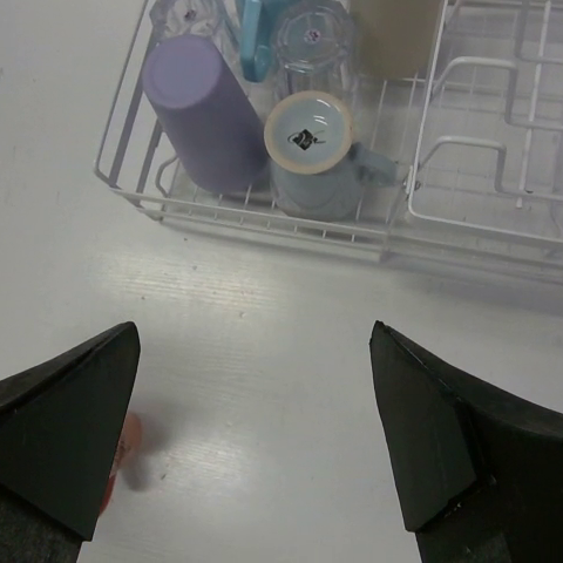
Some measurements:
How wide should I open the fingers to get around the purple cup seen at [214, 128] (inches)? I'd put it at 2.7 in.
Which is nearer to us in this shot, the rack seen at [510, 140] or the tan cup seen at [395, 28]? The tan cup is nearer.
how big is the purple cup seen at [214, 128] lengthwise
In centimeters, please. It measures roughly 14.4 cm.
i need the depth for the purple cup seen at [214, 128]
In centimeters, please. It's roughly 34.5 cm from the lens.
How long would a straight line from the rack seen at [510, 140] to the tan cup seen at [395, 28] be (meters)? About 0.170 m apart.
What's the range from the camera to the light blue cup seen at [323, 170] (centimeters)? I'd estimate 32.9 cm.
